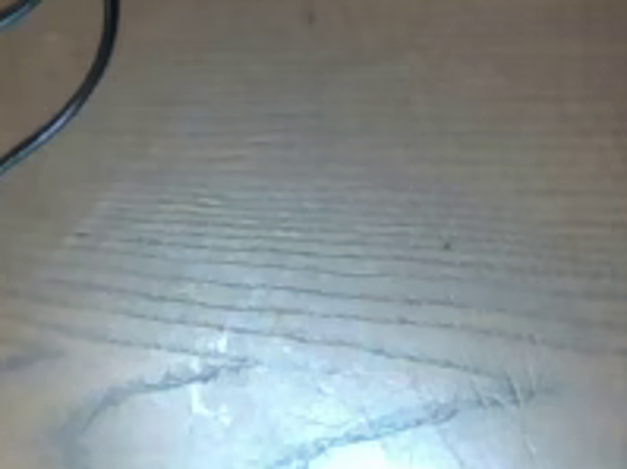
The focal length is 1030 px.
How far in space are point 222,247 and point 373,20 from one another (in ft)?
0.331

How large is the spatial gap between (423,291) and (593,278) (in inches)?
2.32

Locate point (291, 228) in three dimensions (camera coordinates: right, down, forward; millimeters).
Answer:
(-9, -2, 384)

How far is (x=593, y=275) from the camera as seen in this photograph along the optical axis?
0.371 m

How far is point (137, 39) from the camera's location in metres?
0.377

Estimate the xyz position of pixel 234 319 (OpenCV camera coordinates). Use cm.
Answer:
(-3.1, 3.3, 39.6)

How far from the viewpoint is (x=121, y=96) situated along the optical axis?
0.383m

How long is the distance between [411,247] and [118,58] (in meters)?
0.129

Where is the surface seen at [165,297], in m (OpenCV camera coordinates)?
(-0.059, 0.025, 0.398)

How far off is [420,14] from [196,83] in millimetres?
84

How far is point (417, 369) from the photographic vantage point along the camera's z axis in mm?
389

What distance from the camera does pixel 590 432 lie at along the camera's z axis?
1.260 feet

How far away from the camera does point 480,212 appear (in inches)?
14.66

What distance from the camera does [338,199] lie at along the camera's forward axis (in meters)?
0.379

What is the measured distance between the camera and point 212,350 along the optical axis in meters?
0.400

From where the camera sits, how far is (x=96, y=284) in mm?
401

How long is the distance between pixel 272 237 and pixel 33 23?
0.123 m

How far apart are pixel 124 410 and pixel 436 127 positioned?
169mm
